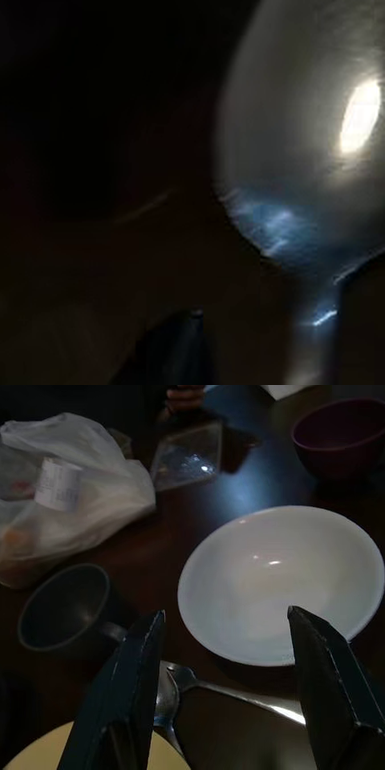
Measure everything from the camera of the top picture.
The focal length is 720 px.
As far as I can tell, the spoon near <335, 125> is 10.8cm from the camera.
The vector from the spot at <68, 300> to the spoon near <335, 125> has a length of 5.0cm.
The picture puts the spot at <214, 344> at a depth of 11.0cm.
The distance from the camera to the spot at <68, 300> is 11.7cm.
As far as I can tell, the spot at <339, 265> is 10.7cm from the camera.
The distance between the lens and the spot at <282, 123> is 11.0cm.
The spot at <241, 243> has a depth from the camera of 11.8cm.
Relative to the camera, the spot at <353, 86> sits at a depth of 10.9cm.
